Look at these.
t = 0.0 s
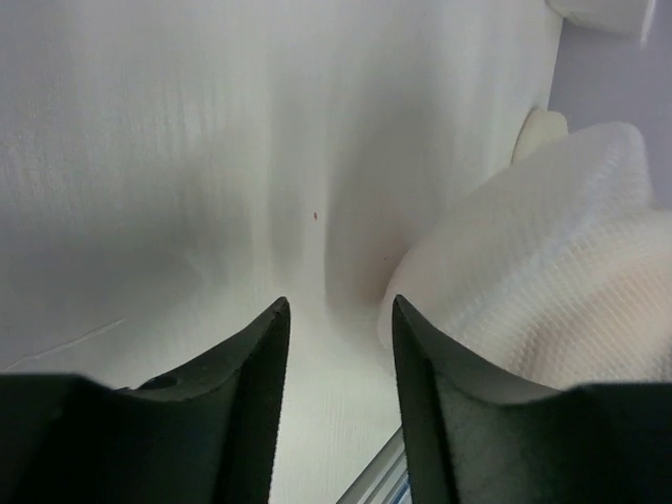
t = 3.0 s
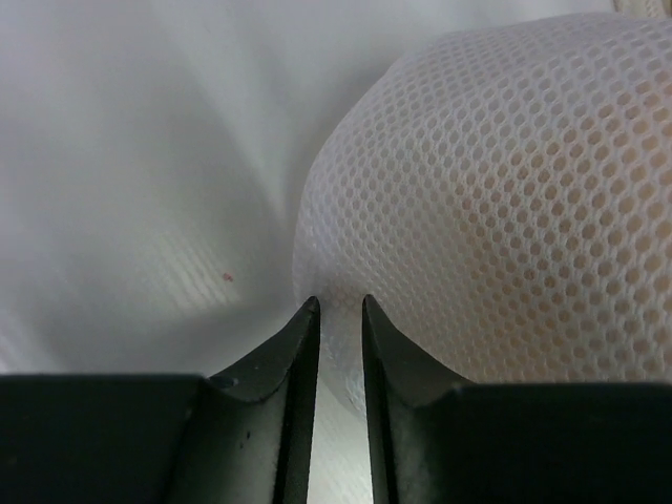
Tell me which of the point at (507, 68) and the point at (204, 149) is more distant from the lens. The point at (204, 149).
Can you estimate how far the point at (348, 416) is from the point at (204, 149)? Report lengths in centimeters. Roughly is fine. About 12 centimeters.
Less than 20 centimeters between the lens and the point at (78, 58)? Yes.
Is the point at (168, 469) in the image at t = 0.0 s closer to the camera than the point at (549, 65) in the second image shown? Yes.
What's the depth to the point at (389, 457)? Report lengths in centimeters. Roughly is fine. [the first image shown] About 35 centimeters.
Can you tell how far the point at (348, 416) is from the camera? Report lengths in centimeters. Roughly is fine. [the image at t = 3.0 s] About 17 centimeters.
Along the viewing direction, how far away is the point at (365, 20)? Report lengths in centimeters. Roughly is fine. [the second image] About 18 centimeters.
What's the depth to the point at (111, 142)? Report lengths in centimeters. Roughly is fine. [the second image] About 12 centimeters.
